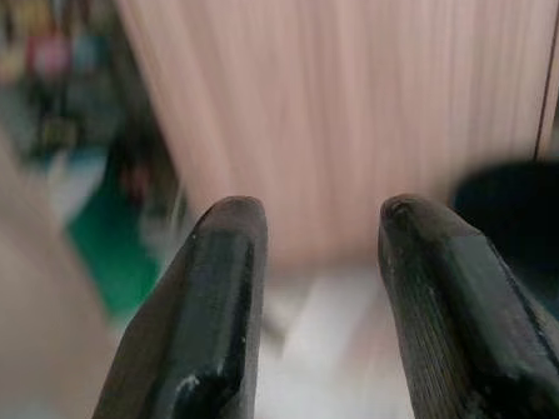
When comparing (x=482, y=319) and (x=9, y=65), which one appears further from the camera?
(x=9, y=65)

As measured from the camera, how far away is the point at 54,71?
40.60 inches

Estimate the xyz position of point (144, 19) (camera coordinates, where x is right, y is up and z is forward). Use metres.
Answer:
(-0.187, 0.263, 0.687)

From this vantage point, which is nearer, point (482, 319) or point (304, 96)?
point (482, 319)

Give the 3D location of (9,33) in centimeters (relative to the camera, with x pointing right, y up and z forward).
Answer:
(-55.8, 36.4, 103.0)

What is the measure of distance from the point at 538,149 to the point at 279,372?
1.909 feet

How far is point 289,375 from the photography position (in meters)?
0.891

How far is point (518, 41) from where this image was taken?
28.11 inches

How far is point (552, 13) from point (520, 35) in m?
0.049

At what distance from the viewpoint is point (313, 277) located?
104.8cm

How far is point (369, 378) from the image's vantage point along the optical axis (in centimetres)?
86.1

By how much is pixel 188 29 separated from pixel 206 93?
10.1 cm

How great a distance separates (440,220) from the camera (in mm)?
81

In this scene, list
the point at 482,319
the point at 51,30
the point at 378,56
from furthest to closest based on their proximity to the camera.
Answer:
the point at 51,30 → the point at 378,56 → the point at 482,319

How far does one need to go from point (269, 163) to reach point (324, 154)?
0.093 m

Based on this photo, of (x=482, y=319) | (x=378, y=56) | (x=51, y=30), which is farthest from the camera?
(x=51, y=30)

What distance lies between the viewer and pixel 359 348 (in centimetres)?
90.5

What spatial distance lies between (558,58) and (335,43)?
0.334 meters

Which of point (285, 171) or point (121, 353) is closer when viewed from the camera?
point (121, 353)

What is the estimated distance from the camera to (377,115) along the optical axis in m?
0.792

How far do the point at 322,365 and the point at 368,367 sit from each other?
79 mm

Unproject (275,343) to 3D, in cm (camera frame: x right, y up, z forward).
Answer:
(-0.7, -24.3, 94.3)

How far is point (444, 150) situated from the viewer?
838 mm
